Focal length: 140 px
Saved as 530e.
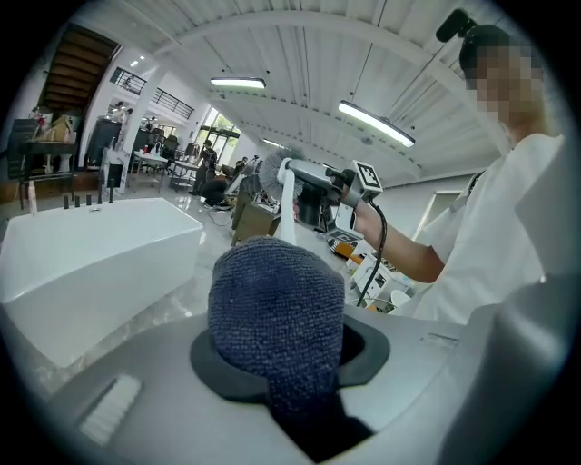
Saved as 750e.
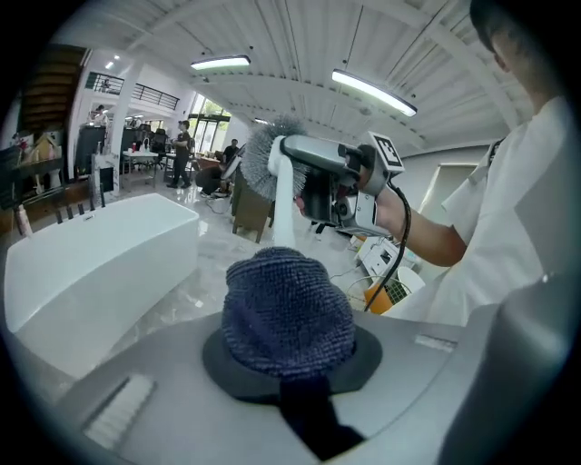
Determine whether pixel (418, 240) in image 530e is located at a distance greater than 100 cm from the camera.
yes

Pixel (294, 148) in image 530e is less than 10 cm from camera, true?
no

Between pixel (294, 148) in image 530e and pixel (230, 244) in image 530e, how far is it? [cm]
about 187.8 cm

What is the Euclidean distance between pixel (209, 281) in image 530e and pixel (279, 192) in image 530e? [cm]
about 125.4 cm

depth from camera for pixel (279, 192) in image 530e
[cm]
about 22.0 cm

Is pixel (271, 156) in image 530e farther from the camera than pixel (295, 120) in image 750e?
yes

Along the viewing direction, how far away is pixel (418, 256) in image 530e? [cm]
about 24.7 cm

